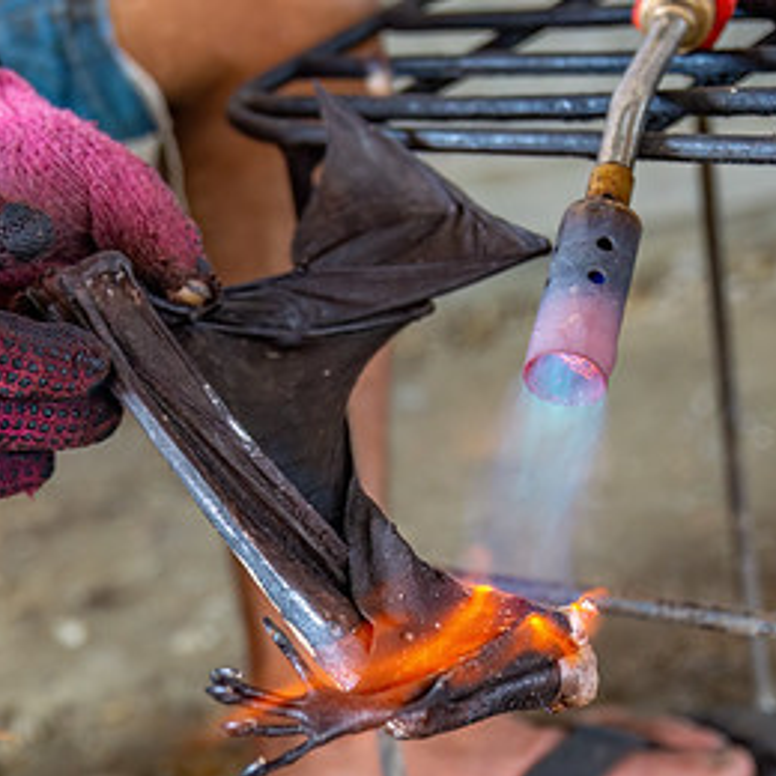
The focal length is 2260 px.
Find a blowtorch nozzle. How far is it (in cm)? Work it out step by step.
Position in the image: (583, 302)
Edge pixels: (559, 401), (607, 198)
Apparent size = sqrt((607 - 559)^2 + (401 - 198)^2) = 209 px
True size: about 6.8 cm
Depth = focal length * true size / apparent size = 2260 * 6.8 / 209 = 73.5 cm
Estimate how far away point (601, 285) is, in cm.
73.9
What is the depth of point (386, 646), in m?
0.737
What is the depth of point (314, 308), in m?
0.842
